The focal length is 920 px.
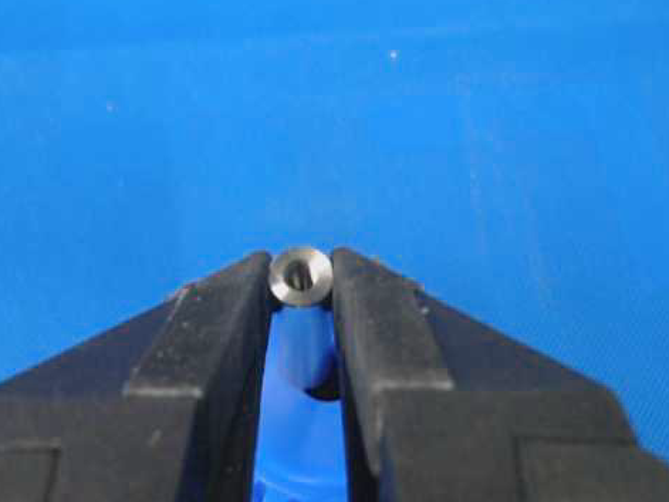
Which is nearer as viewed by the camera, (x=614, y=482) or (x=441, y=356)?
(x=614, y=482)

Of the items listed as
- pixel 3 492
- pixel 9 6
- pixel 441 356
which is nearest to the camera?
pixel 3 492

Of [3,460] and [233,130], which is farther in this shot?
[233,130]

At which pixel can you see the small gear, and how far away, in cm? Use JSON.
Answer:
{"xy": [310, 465], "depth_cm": 19.4}

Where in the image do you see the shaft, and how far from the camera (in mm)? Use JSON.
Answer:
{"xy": [301, 276], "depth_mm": 156}

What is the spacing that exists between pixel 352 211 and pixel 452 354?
0.172m

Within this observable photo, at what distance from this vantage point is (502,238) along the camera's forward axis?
263mm

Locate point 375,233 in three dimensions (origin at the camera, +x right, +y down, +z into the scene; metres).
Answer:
(0.012, -0.005, 0.263)

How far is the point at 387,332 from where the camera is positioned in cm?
10.3

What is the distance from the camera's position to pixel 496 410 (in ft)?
0.267

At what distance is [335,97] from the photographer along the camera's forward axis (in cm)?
28.4

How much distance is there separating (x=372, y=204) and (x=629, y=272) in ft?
0.243

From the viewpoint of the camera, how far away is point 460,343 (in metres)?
0.100

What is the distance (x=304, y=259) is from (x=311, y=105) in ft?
0.446

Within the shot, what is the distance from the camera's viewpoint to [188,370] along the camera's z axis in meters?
0.091

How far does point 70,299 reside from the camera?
0.253 metres

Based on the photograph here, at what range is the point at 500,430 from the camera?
79 millimetres

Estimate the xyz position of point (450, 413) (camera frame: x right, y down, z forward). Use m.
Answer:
(0.010, 0.014, 0.081)
